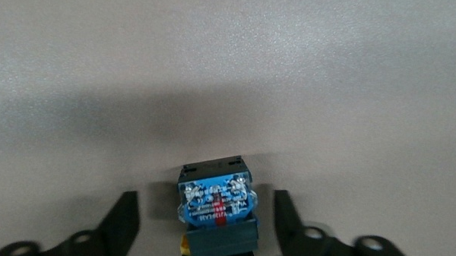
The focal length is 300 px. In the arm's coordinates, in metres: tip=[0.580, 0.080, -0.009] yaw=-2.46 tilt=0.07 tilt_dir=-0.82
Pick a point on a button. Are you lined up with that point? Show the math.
Button: pixel (213, 210)
Spot straight below the gripper: (205, 200)
Offset right in the image ≈ 0.005 m
Offset up in the image ≈ 0.008 m (measured in the arm's xy plane; from this camera angle, the point appears below the landing spot)
Image right, in the arm's axes = (cos(yaw), sin(yaw)) = (cos(-2.46), sin(-2.46)) = (-0.777, -0.630)
Image up, in the arm's axes = (-sin(yaw), cos(yaw)) = (0.630, -0.777)
Move = offset right · image right + offset up · image up = 0.005 · (-0.777, -0.630) + 0.008 · (0.630, -0.777) = (0.001, -0.009) m
Target = tip + move = (0.580, 0.080) + (0.001, -0.009) = (0.581, 0.071) m
Distance to move = √(0.001² + (-0.009)²) = 0.009 m
Lined up (within 0.02 m)? 0.009 < 0.02, so yes
